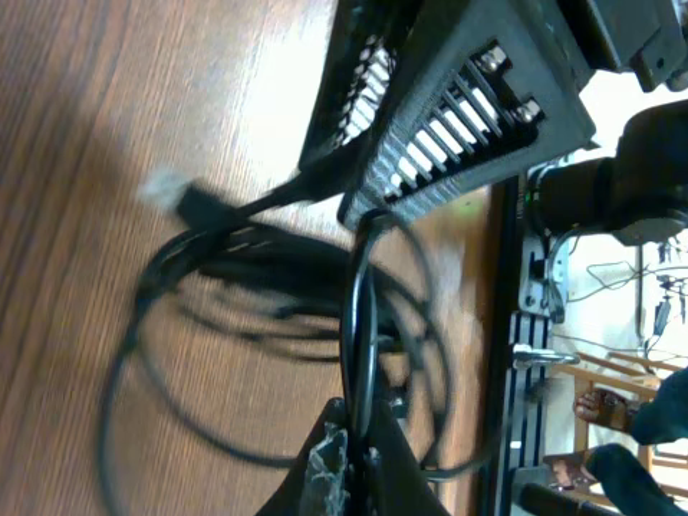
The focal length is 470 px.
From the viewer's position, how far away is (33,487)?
225mm

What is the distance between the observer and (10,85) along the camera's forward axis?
0.754 feet

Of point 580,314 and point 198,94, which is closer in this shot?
point 198,94

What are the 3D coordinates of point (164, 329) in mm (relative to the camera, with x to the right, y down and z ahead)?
(-98, 39, 260)

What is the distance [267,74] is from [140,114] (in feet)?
0.280

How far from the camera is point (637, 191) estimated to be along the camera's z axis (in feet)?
1.012

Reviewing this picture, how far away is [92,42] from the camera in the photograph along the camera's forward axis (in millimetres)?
250

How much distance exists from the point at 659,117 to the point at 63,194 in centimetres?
36.7

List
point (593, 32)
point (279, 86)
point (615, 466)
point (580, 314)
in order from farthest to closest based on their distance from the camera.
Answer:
1. point (580, 314)
2. point (615, 466)
3. point (279, 86)
4. point (593, 32)

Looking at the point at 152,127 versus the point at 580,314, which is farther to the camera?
the point at 580,314

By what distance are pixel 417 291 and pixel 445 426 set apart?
0.363 feet

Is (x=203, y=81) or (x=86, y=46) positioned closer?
(x=86, y=46)

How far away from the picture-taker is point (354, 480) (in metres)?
0.068

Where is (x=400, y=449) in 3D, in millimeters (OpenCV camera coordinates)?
(9, 30, 72)

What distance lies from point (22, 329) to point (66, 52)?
0.458ft

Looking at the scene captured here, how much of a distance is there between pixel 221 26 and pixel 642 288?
2.239 metres

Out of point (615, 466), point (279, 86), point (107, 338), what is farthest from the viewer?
point (615, 466)

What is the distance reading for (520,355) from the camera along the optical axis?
38.1 centimetres

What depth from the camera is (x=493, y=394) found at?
385mm

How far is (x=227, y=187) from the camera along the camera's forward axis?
11.18 inches

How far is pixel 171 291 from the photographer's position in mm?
263

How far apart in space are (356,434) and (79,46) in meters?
0.258

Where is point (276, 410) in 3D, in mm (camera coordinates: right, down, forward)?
(-41, 95, 292)
